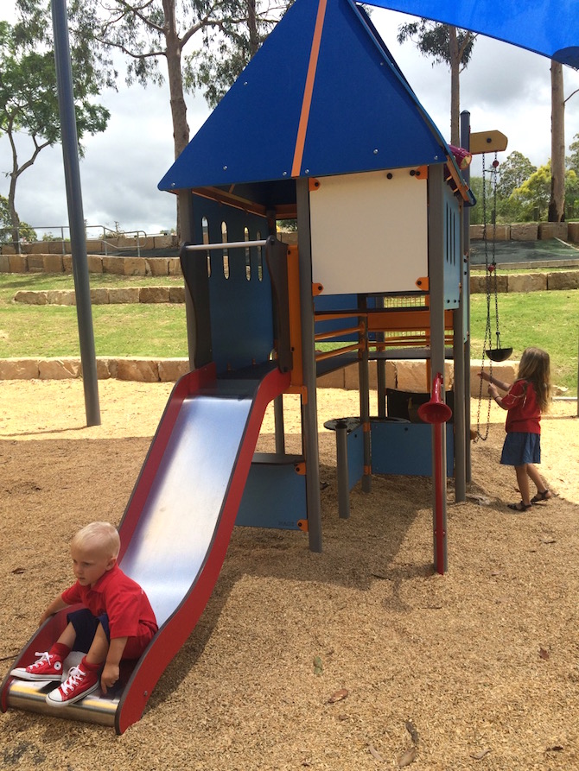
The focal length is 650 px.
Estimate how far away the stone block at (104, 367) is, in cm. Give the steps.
Opposite edges: (103, 357), (104, 379)
True span ~ 33.9 cm
Span in the image = sqrt((104 - 103)**2 + (379 - 357)**2) = 22 px
Distance from the camera = focal length * true span / span in the image = 650 * 33.9 / 22 = 1001.6 cm
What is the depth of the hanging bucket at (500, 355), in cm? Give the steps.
Opposite edges: (485, 354), (512, 350)
True span ~ 20.9 cm
Span in the image = sqrt((512 - 485)**2 + (354 - 350)**2) = 27 px
Distance from the camera = focal length * true span / span in the image = 650 * 20.9 / 27 = 503.1 cm
